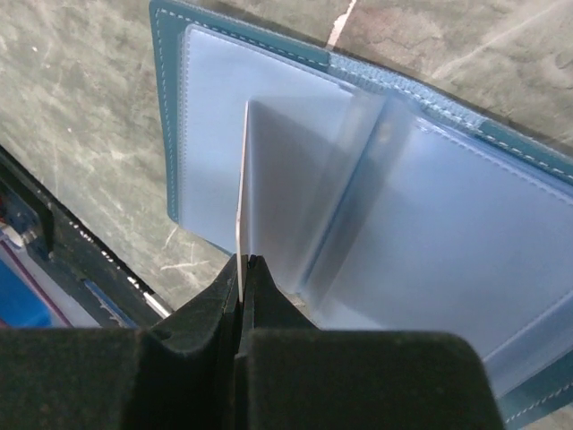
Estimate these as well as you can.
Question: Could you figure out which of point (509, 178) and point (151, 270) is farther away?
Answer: point (151, 270)

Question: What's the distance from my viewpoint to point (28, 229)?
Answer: 31.2 centimeters

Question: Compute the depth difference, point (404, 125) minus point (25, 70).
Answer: -10.9 centimeters

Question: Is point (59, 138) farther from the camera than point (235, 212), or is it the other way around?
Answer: point (59, 138)

